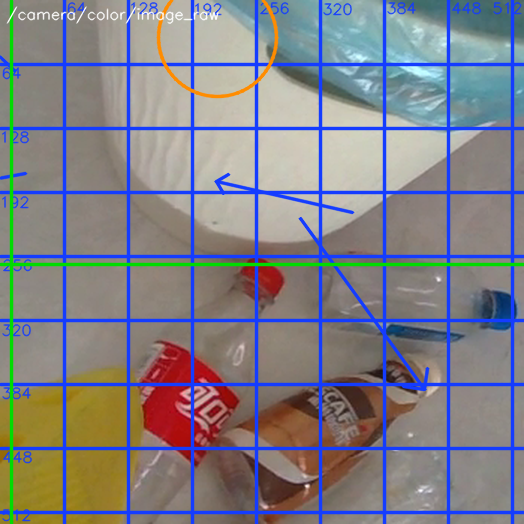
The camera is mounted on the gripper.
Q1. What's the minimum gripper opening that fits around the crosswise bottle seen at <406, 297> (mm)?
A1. about 57 mm

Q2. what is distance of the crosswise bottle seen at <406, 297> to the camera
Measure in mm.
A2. about 421 mm

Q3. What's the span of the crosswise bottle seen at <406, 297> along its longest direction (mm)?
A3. about 166 mm

